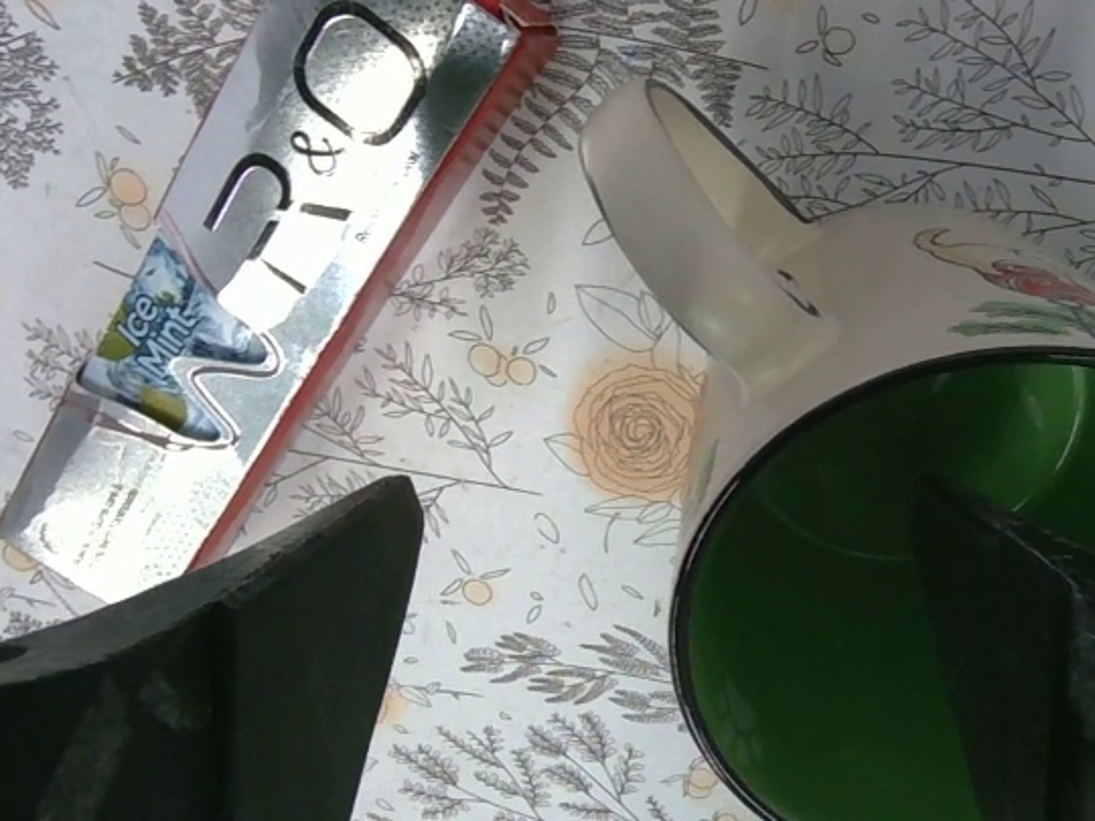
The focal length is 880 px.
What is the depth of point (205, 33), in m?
0.22
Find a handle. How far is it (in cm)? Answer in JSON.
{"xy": [704, 224], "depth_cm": 13.3}
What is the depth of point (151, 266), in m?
0.20
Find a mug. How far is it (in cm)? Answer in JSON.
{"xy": [919, 353], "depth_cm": 11.8}
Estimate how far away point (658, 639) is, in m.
0.27
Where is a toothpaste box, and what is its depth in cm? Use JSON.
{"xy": [392, 51], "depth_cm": 17.3}
